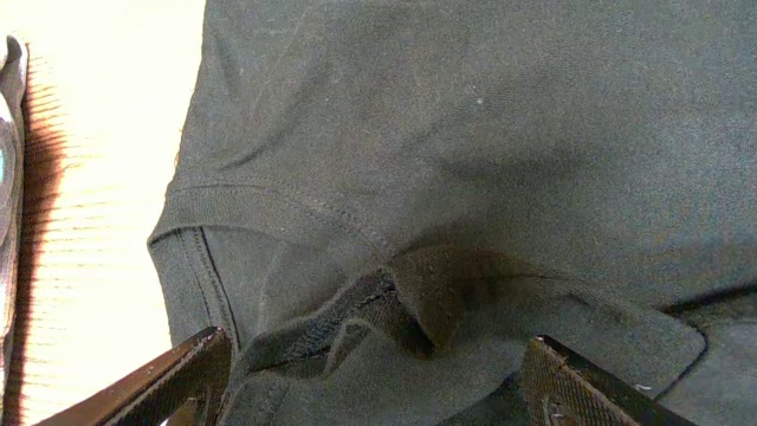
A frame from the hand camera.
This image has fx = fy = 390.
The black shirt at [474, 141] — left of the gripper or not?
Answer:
Nope.
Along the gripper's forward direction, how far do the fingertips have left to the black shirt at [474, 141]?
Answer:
7.8 cm.
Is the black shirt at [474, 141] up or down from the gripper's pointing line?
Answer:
Up.
